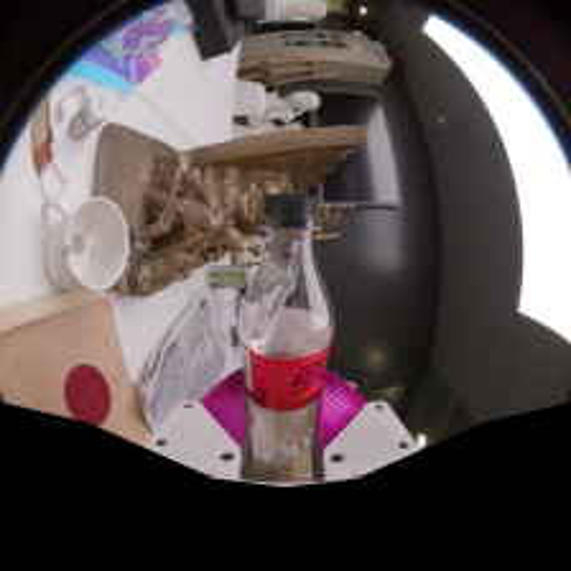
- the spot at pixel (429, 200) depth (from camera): 2056mm
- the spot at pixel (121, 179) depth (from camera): 217mm
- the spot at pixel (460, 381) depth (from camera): 1684mm
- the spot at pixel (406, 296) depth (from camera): 2303mm
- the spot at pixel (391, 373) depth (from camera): 2516mm
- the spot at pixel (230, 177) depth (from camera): 350mm
